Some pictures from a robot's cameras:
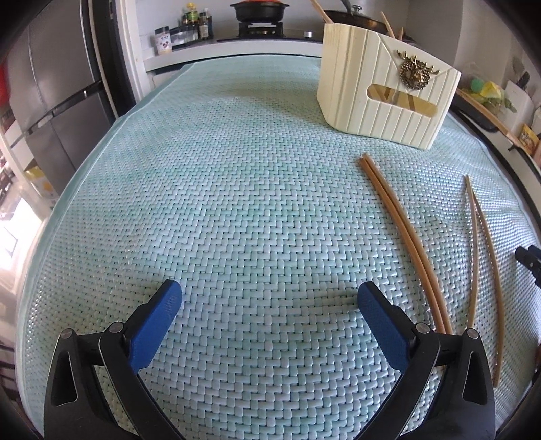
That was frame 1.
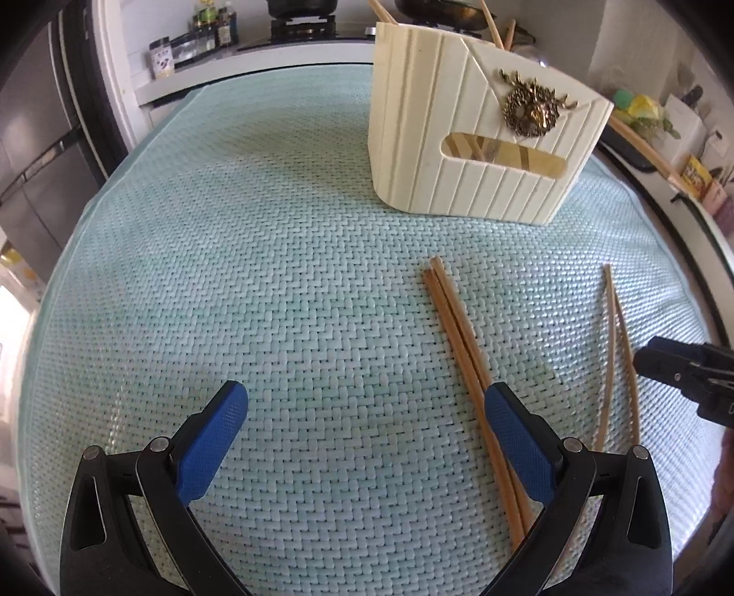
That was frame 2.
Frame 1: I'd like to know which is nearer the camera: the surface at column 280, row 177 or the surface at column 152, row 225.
The surface at column 152, row 225 is nearer the lens.

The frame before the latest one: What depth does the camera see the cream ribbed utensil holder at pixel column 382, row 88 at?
16.0 centimeters.

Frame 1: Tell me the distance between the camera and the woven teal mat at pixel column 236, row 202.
About 15.2 centimeters from the camera.

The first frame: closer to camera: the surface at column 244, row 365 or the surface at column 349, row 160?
The surface at column 244, row 365.

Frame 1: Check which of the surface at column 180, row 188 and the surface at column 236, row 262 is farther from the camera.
The surface at column 180, row 188, I'd say.

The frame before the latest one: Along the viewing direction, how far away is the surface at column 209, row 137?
About 20.7 centimeters.

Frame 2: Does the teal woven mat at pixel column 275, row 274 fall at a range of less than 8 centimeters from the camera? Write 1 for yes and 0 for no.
0

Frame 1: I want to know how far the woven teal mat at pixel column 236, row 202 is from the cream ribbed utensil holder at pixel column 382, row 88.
It comes to 19.0 centimeters.

